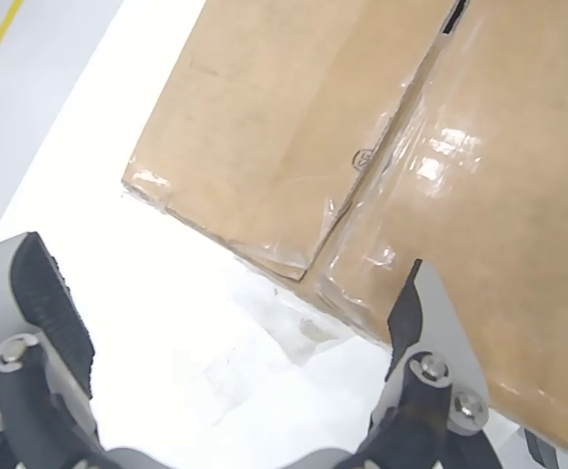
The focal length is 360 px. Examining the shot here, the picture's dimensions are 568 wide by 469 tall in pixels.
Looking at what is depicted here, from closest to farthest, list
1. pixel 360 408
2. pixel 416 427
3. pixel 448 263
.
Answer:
pixel 416 427 → pixel 448 263 → pixel 360 408

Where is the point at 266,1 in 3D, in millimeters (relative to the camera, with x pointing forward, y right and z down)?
(177, -8, -115)

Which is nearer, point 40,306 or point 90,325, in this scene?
point 40,306

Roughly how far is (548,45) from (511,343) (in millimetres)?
104

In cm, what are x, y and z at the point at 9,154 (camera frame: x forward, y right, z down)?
(145.2, -124.5, -37.3)

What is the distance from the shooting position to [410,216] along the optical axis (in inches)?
5.41

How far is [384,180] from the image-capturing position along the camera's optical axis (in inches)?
5.62

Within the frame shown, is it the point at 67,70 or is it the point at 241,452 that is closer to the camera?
the point at 241,452

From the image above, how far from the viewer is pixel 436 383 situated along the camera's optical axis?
0.087 m

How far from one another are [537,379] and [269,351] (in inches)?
8.81

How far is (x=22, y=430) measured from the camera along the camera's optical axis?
0.196 ft

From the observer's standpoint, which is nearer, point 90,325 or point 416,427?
point 416,427

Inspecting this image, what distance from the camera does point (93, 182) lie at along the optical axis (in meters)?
0.415

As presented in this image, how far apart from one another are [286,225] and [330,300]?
0.117 feet

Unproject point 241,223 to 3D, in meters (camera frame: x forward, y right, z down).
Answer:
(0.159, -0.019, -0.005)

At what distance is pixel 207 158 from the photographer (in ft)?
0.564

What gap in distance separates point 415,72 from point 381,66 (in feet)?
0.044

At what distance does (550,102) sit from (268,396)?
0.913 ft

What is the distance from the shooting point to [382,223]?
0.140m

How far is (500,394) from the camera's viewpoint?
0.121 m

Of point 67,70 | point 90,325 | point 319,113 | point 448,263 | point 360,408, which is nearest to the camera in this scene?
point 448,263

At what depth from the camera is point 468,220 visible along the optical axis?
132 mm

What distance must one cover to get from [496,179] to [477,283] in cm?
3.6
